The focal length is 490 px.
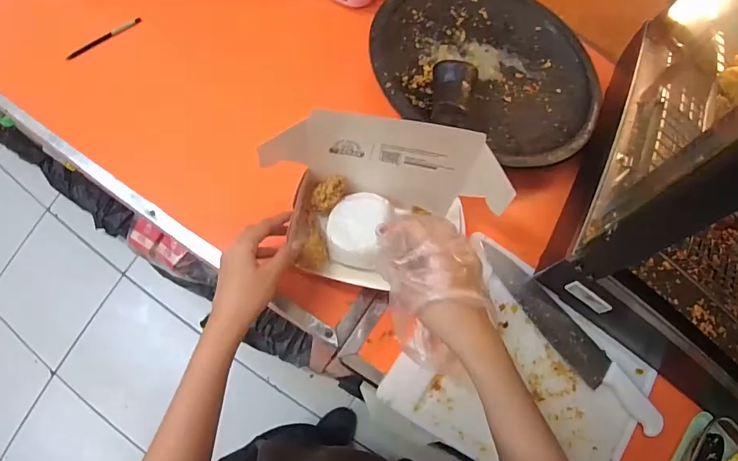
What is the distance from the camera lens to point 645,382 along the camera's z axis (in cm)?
58.3

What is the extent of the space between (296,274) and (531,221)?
1.049ft

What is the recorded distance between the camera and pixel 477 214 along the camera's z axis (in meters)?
0.637

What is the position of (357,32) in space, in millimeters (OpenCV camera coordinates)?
(-13, -318, 736)

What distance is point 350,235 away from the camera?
567mm

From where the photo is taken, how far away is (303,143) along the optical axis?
525 millimetres

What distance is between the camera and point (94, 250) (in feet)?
4.478

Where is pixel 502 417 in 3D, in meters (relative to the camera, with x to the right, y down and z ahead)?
(0.113, 0.152, 0.371)

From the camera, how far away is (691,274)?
1.696 feet

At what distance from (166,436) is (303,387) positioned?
1.026 metres

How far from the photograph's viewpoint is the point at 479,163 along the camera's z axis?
1.663ft

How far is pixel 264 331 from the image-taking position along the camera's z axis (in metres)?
1.234

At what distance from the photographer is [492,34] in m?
0.715

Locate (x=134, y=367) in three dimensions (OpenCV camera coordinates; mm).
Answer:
(-706, 417, 1314)

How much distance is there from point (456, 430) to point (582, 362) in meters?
0.192

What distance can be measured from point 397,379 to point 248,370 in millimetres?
900
